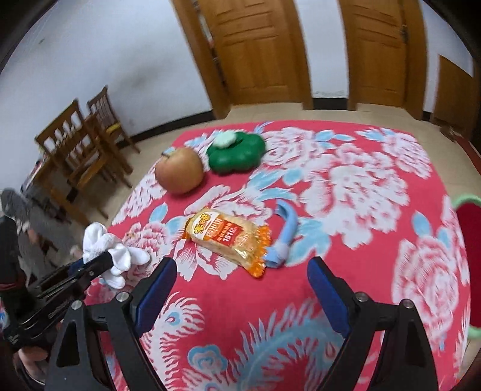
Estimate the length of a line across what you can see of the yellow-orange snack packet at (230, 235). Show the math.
Actual size ≈ 4.4 cm
Edges: (220, 255), (241, 218)
Size in the image = √((241 − 220)² + (255 − 218)²) = 43 px
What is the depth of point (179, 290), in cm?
17.4
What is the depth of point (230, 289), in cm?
16.4
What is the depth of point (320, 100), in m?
1.384
